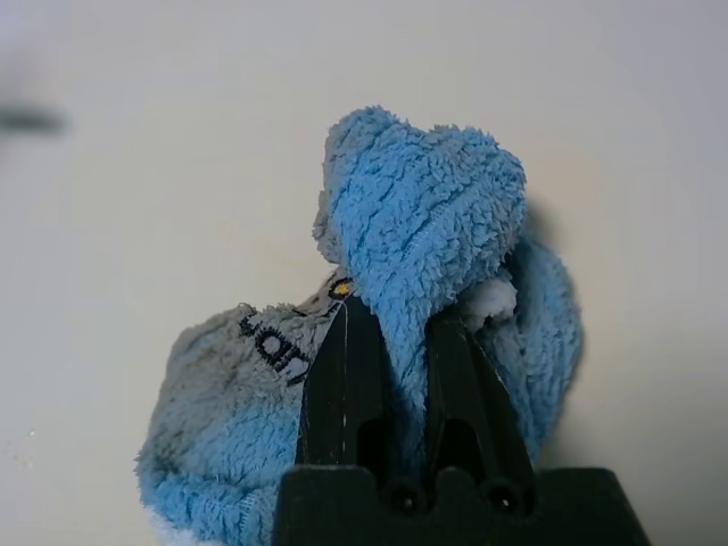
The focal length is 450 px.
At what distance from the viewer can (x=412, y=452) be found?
97 mm

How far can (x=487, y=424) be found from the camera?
8.0 cm
